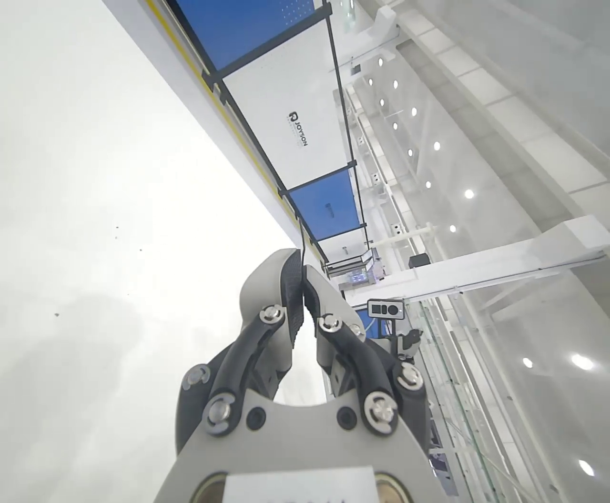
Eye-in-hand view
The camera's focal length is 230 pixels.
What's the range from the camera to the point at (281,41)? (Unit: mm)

1463

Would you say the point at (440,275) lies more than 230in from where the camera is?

no

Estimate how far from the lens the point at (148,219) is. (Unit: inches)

9.9

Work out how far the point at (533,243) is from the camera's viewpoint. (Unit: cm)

276.7

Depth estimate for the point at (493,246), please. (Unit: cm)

341.4

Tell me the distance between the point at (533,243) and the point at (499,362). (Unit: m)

2.353

